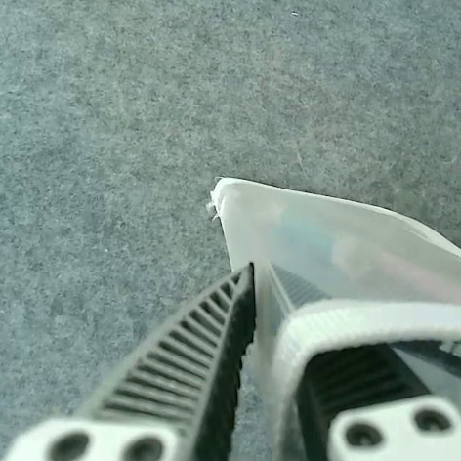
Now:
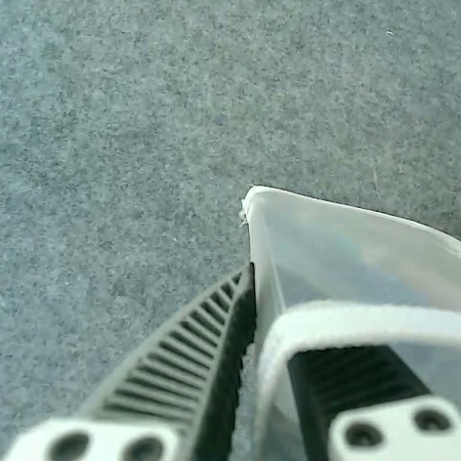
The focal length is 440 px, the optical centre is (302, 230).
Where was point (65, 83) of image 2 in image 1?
out of view
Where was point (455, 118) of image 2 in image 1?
[371, 89]
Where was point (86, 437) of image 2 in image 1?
on the gripper
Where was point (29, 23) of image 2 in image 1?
out of view
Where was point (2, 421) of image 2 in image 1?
out of view
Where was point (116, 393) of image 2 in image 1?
on the gripper
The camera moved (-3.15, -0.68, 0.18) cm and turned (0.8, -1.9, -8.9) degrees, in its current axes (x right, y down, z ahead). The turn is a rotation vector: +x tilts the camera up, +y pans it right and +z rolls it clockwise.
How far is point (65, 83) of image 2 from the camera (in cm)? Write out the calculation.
Same point in image 1: out of view, so can't triangulate
Estimated depth ≈ 26.4 cm
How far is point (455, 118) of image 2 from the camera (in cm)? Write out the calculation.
Same point in image 1: (371, 89)
Lens distortion: small
Without the rotation = (371, 89) rotated by (-0.8, 1.9, 8.9) degrees = (406, 108)
Disparity in x = 406 - 455 = -49 px
Pixels from centre = 406 - 302 = 104 px
Depth = (focal length · move right - pixels from centre · move ahead) / disparity = (440 · (-3.15) - 104 · 0.18) / (-49) = (-1386 - 18.72) / (-49) = -1404.72 / (-49) = 28.7 cm
